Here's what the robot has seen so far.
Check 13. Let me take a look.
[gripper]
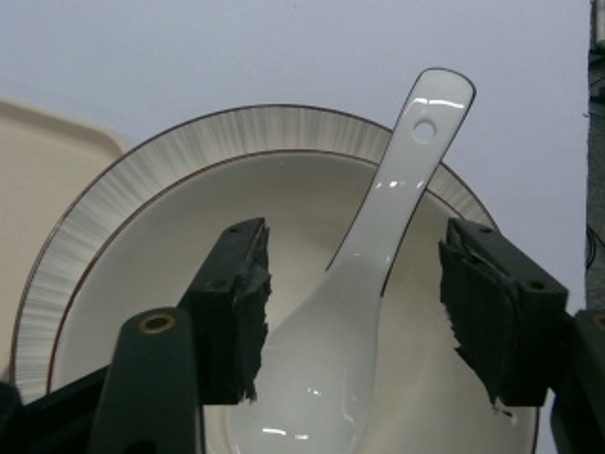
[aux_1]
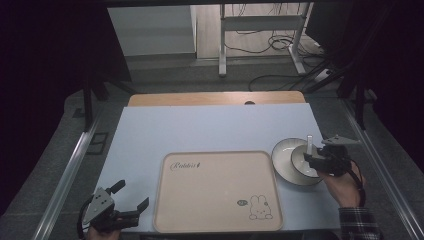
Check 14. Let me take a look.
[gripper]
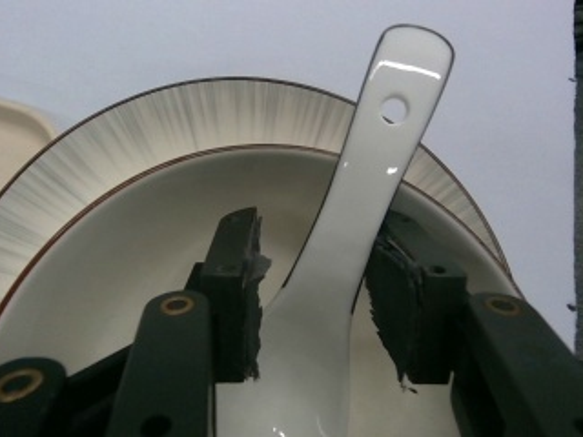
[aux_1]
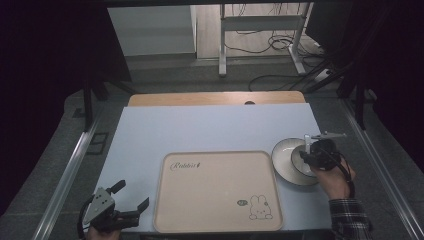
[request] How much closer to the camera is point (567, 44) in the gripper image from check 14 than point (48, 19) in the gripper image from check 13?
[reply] 0.047 m
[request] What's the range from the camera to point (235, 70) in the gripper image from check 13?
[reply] approximately 0.251 m
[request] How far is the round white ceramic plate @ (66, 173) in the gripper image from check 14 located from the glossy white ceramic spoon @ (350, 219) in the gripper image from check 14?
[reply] approximately 0.112 m
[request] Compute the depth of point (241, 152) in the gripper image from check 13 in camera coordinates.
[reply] approximately 0.198 m
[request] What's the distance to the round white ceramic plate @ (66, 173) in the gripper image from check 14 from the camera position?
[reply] approximately 0.144 m
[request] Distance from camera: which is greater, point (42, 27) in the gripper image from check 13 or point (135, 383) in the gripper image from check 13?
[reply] point (42, 27) in the gripper image from check 13
